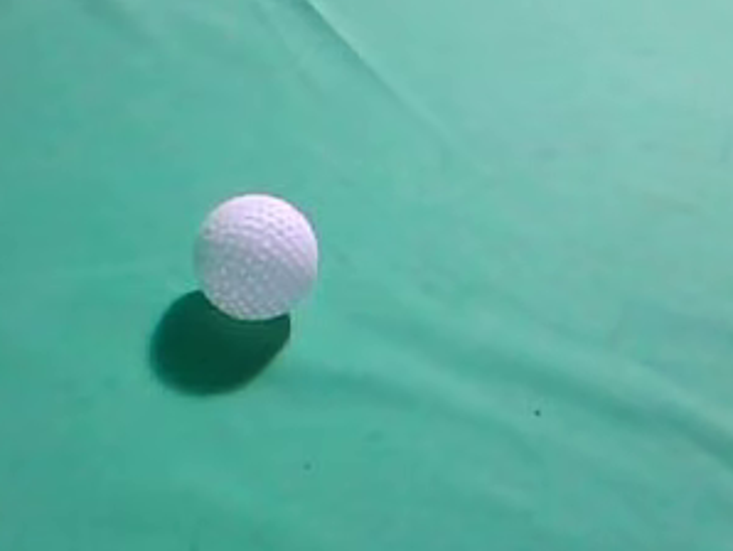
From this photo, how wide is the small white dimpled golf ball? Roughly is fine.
approx. 38 mm
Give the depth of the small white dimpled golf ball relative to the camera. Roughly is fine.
approx. 368 mm
